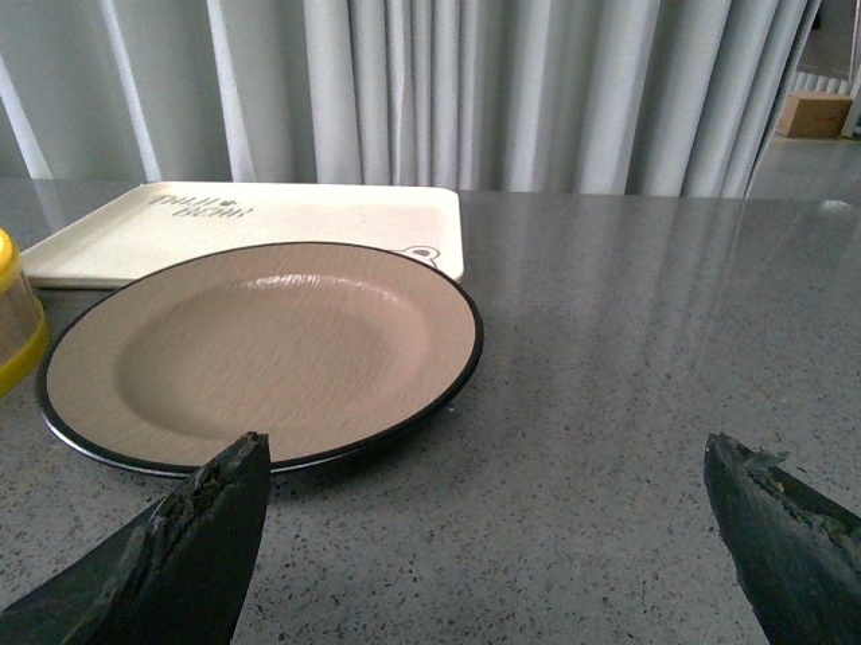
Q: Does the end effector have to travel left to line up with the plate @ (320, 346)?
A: yes
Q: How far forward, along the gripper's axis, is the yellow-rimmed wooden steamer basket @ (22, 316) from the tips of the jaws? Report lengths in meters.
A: approximately 0.21 m
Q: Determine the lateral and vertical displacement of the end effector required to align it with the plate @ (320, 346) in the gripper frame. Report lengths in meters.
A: 0.07 m left, 0.10 m down
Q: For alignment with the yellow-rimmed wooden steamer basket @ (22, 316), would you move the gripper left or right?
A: left
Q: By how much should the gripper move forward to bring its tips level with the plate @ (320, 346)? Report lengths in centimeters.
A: approximately 20 cm
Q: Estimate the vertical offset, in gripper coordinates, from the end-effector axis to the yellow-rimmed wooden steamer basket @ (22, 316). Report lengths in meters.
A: 0.09 m down
